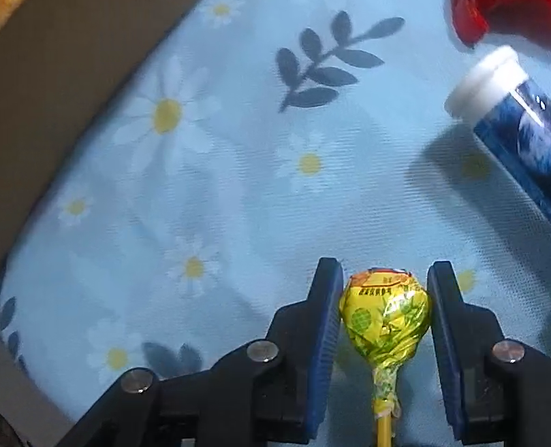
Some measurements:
**Question:** Estimate the distance between the camera and the floral tablecloth at (218, 124).
**Answer:** 171 millimetres.

**Question:** i need the depth for the spot at pixel (466, 416)
**Answer:** 66 millimetres.

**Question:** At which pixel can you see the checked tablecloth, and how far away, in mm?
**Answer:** No checked tablecloth in this image.

**Question:** the spot at pixel (455, 7) further from lens than the yellow lollipop at (383, 314)
True or false?
**Answer:** True.

